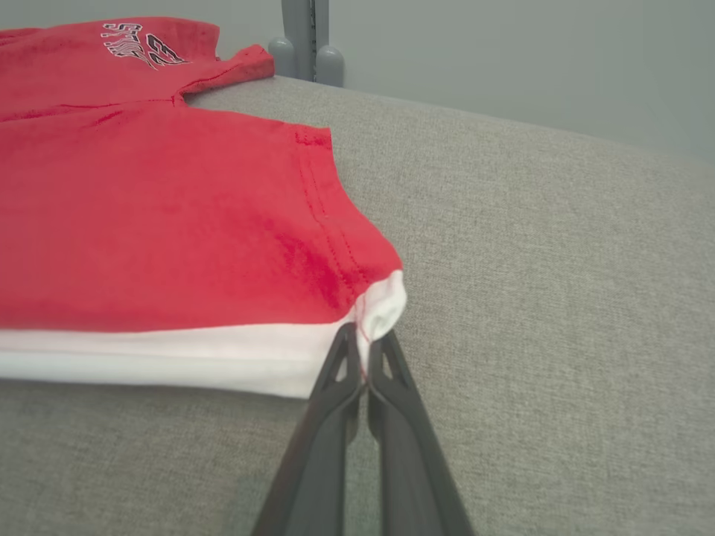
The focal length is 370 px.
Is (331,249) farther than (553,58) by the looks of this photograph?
No

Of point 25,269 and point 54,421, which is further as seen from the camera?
point 25,269

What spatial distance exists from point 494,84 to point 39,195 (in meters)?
0.53

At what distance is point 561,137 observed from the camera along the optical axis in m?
0.25

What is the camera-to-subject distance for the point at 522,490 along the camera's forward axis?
0.393 feet

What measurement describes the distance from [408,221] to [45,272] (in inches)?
6.14

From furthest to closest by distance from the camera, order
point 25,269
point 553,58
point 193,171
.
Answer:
point 553,58 > point 193,171 > point 25,269

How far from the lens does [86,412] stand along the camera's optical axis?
0.12m

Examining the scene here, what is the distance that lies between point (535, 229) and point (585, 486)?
120mm

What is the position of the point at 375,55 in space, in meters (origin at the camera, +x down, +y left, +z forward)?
(-0.294, -0.023, 0.530)

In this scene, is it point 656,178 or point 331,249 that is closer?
point 331,249

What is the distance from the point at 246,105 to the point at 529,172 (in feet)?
0.58

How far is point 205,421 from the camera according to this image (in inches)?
4.75

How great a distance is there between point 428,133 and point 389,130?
0.03m

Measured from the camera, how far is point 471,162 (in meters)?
0.22

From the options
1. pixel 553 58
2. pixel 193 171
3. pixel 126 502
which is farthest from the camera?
pixel 553 58

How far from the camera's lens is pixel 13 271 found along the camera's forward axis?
0.458 ft

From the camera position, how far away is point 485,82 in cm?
52.2

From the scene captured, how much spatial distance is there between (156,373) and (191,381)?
0.040ft

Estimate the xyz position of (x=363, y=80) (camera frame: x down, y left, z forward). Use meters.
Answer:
(-0.275, -0.008, 0.560)

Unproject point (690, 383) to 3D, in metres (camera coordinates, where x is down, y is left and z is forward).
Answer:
(0.049, -0.142, 0.150)

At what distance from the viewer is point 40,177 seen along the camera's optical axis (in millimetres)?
175

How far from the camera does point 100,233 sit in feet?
0.52
